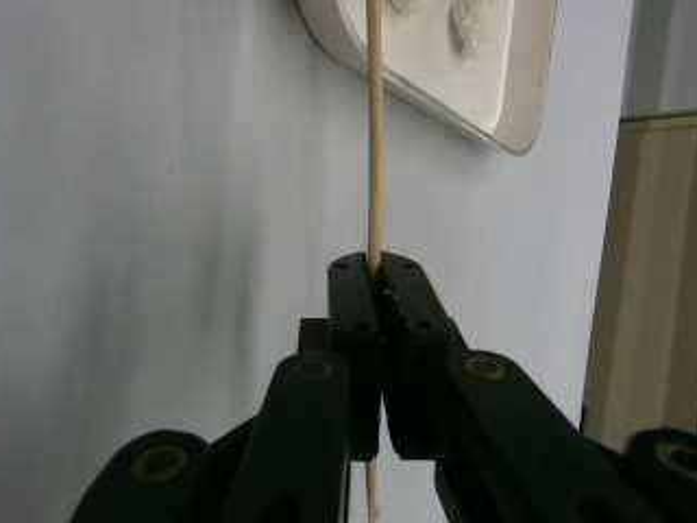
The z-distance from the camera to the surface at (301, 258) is 13.5 cm.
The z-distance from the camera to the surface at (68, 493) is 9.0 cm.
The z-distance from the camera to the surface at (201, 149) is 10.7 cm.
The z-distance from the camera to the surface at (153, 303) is 10.1 cm.
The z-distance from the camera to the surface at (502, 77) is 22.1 cm.
